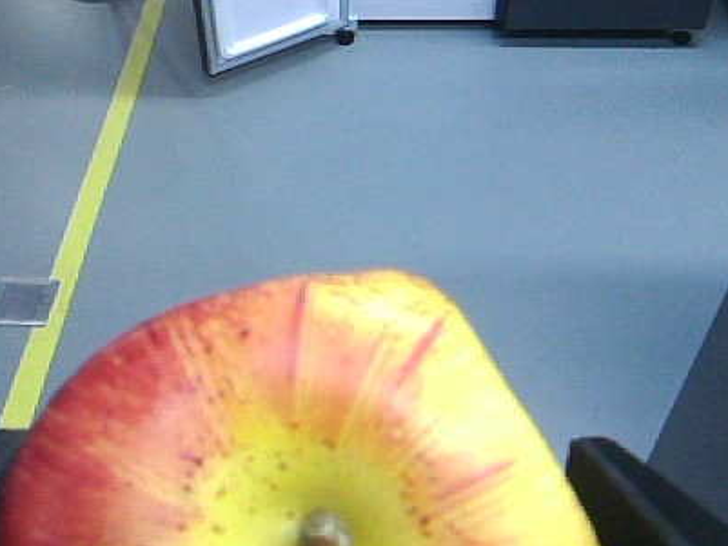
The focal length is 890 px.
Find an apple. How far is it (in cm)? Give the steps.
Location: (293, 519)
Edge pixels: (2, 504), (576, 504)
Size in the image = 576 - 2 = 574 px
Real size ~ 6.2 cm
Distance from the camera = focal length * real size / size in the image = 890 * 6.2 / 574 = 9.6 cm
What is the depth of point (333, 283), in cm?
11.5
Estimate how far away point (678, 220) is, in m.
1.757
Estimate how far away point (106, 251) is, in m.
1.763
